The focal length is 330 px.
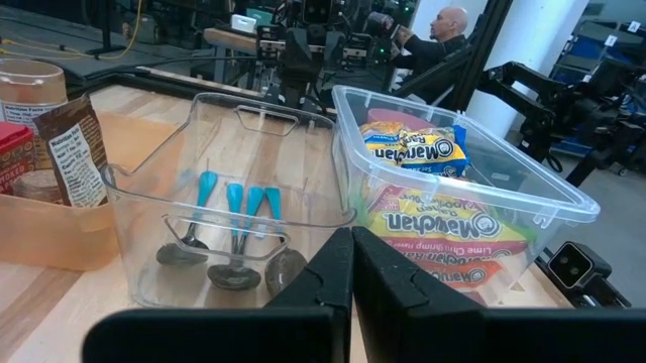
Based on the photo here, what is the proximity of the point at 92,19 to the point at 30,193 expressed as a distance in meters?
5.501

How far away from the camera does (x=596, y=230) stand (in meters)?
2.653

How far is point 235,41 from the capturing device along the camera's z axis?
1.959 meters

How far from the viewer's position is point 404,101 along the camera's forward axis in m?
0.429

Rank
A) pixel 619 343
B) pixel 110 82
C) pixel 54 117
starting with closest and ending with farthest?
pixel 619 343, pixel 54 117, pixel 110 82

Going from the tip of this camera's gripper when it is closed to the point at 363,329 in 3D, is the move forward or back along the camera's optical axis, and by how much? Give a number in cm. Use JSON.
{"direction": "back", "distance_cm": 2.2}

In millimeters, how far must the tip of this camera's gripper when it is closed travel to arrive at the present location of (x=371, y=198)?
116

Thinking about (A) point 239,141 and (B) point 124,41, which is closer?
(A) point 239,141

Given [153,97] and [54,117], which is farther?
[153,97]

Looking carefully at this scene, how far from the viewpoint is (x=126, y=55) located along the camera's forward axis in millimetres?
3962

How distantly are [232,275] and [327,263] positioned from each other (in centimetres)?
18.0

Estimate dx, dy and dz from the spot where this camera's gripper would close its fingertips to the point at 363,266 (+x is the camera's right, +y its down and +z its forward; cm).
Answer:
(0.0, 0.2, -2.5)

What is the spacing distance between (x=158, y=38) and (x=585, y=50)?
17.944 feet

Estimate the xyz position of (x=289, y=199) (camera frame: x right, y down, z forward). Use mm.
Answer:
(-47, 19, 434)

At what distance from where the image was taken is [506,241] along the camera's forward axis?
0.795 ft

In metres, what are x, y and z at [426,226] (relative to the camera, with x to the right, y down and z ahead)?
(0.073, 0.030, 0.237)

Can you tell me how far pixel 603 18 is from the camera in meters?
3.856

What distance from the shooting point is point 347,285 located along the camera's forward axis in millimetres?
67

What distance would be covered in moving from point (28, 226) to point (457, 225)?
0.310 meters

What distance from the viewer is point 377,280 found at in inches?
2.90

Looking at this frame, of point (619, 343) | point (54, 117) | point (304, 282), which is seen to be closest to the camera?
point (619, 343)

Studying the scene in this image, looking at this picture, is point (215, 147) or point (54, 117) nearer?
point (54, 117)

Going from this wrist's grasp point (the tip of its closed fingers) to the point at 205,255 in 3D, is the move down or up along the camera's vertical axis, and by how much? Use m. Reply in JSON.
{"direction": "down", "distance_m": 0.030}

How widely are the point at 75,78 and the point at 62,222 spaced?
1.530 feet

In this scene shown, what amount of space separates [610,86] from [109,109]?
3.145 ft

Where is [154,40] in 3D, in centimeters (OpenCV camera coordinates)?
(-234.2, -198.2, 445.8)

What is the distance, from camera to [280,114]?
27.62 inches
